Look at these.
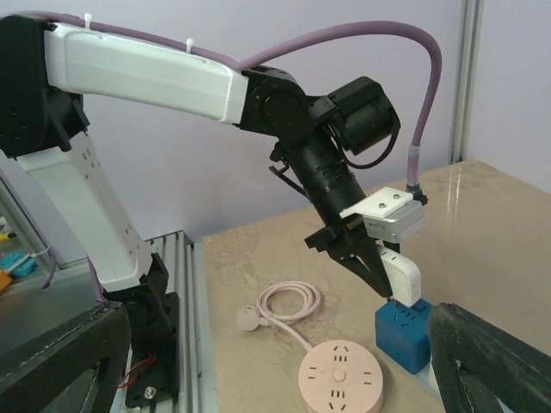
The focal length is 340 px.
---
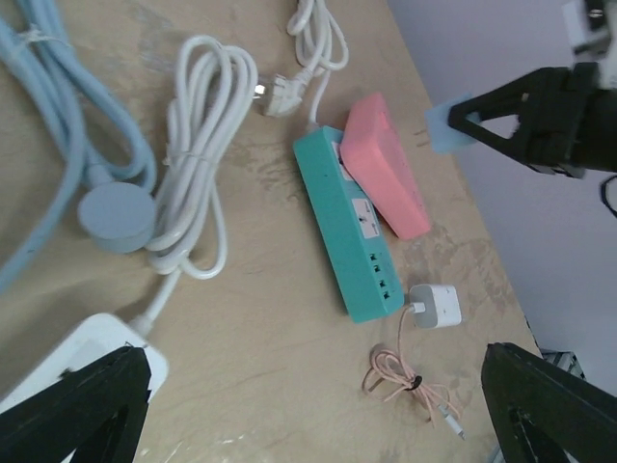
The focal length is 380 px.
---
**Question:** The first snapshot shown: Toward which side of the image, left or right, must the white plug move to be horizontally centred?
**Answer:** Left.

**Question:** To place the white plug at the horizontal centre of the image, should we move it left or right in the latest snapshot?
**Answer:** Left.

